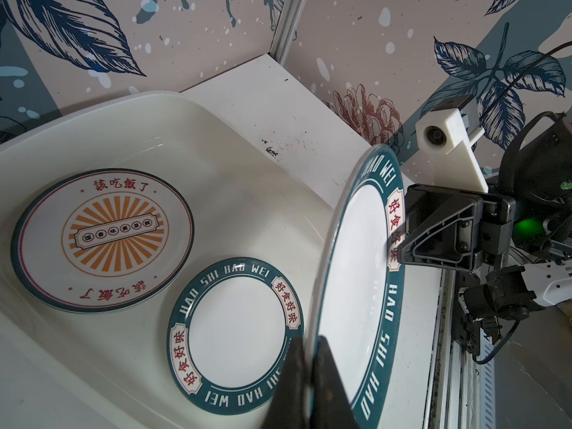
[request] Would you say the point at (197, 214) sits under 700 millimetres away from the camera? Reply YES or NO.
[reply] YES
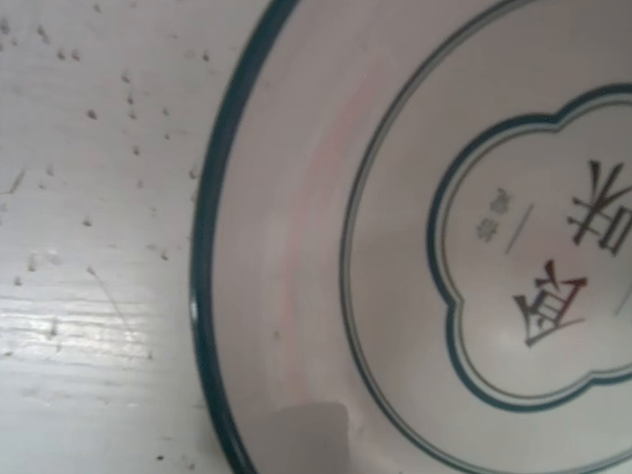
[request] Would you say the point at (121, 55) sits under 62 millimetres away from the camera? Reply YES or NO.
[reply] NO
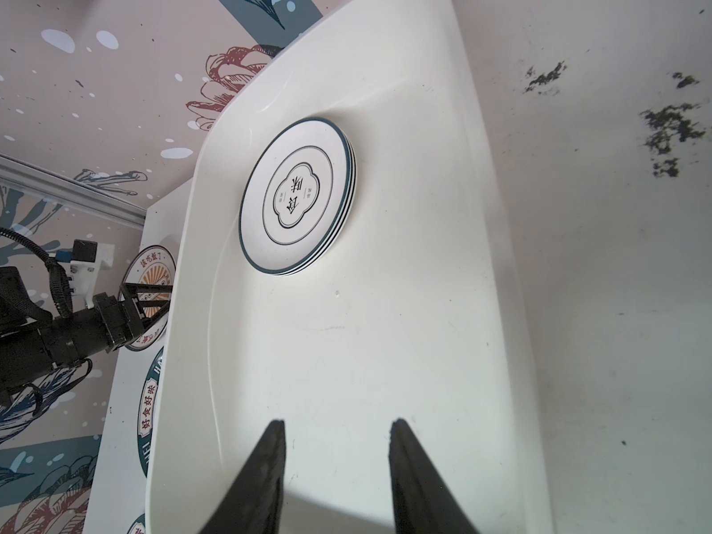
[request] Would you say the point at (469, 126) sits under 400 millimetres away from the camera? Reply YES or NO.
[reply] YES
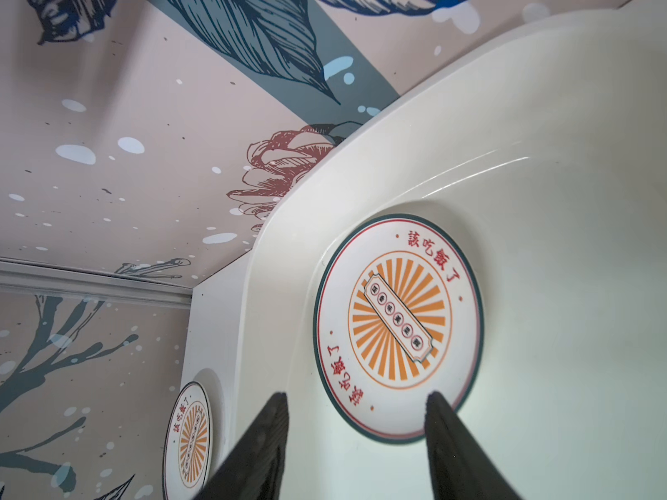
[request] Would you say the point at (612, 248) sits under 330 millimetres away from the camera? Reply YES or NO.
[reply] YES
